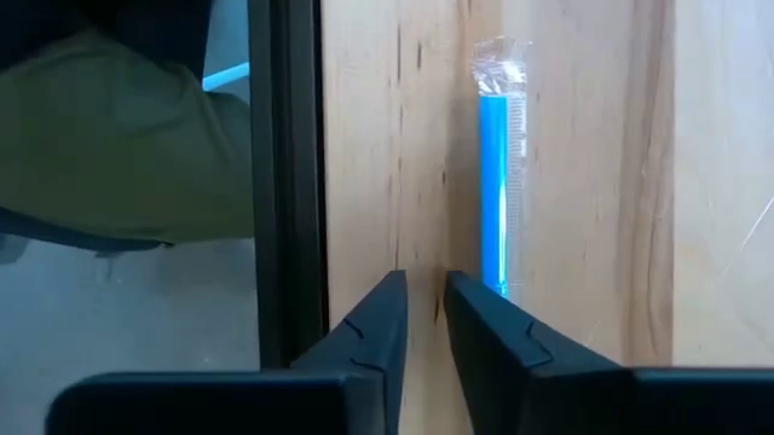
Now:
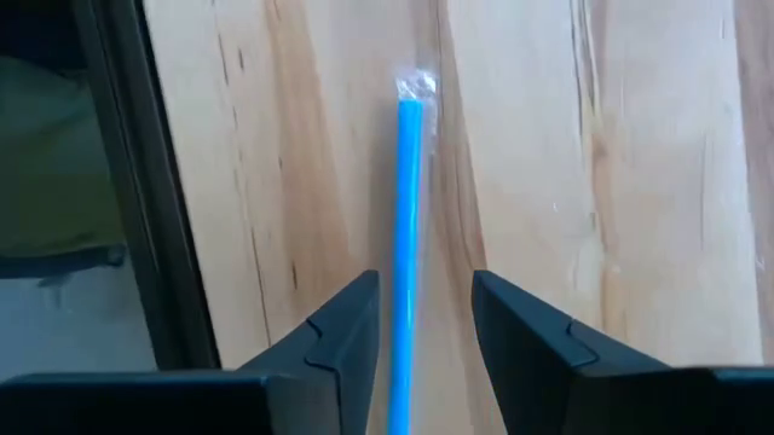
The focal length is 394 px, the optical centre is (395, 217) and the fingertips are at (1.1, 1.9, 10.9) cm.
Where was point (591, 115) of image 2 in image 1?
out of view
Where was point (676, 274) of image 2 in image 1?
out of view
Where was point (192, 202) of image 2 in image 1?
[334, 209]
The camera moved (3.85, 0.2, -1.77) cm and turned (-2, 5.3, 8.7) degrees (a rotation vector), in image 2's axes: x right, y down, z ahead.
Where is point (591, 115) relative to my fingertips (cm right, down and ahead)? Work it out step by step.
Match in image 1: out of view, so can't triangulate
Depth ≈ 12.2 cm
Right of the camera = (x - centre x) · depth / focal length = (591 - 395) · 12.2 / 394 = 6.1 cm
Down from the camera = (y - centre y) · depth / focal length = (115 - 217) · 12.2 / 394 = -3.2 cm
From the fingertips = (right, down, depth) - fingertips = (6.1, -3.2, 12.2) - (1.1, 1.9, 10.9) = (5.0, -5.1, 1.3) cm
Between the fingers? no
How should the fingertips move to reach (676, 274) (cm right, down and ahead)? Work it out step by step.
Match in image 1: out of view, so can't triangulate
Depth ≈ 12.5 cm
Right of the camera = (x - centre x) · depth / focal length = (676 - 395) · 12.5 / 394 = 8.9 cm
Down from the camera = (y - centre y) · depth / focal length = (274 - 217) · 12.5 / 394 = 1.8 cm
From the fingertips = (right, down, depth) - fingertips = (8.9, 1.8, 12.5) - (1.1, 1.9, 10.9) = (7.8, -0.1, 1.6) cm
Between the fingers? no
